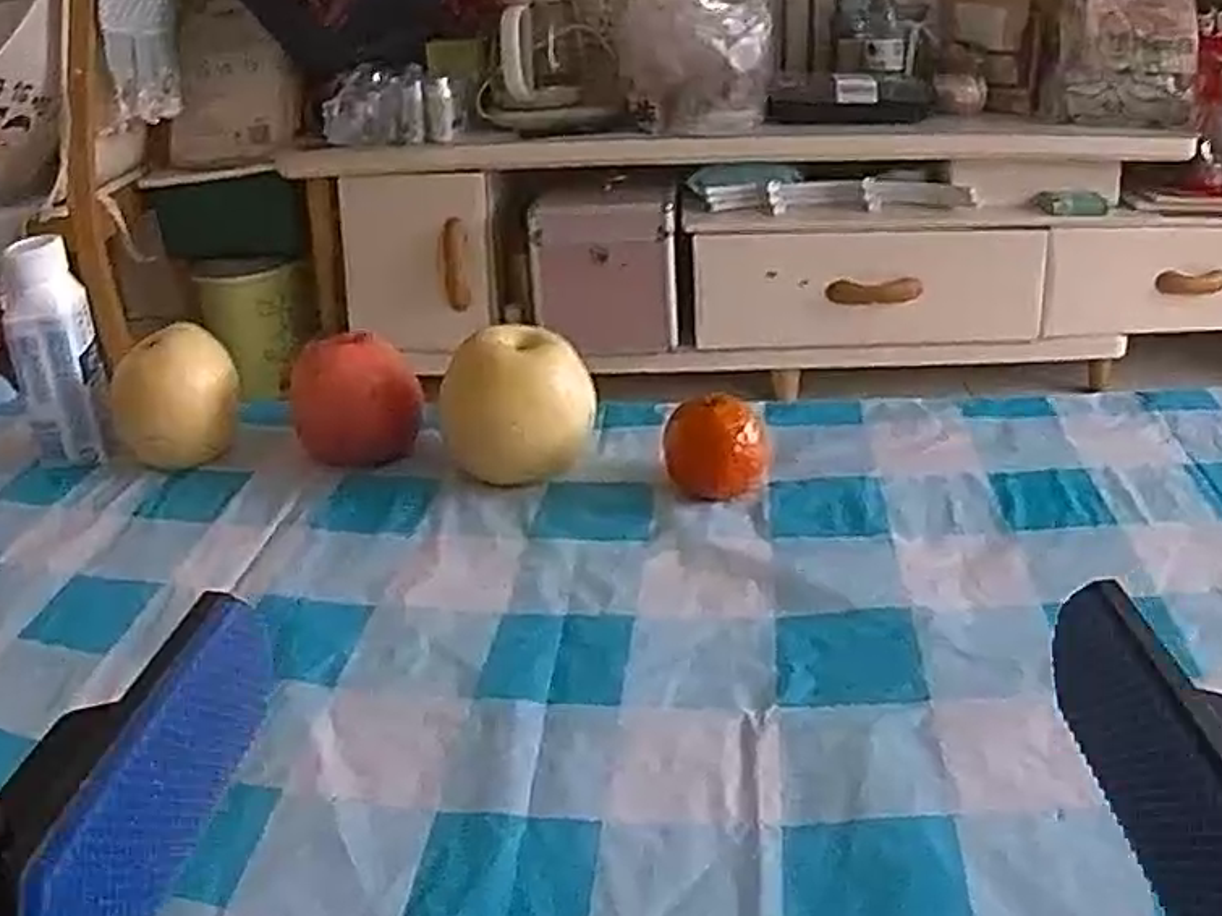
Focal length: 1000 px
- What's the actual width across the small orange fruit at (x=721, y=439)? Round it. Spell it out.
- Five centimetres
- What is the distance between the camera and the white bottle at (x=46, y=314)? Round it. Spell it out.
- Forty-nine centimetres
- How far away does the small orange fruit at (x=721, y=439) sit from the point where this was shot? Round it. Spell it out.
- Forty-seven centimetres
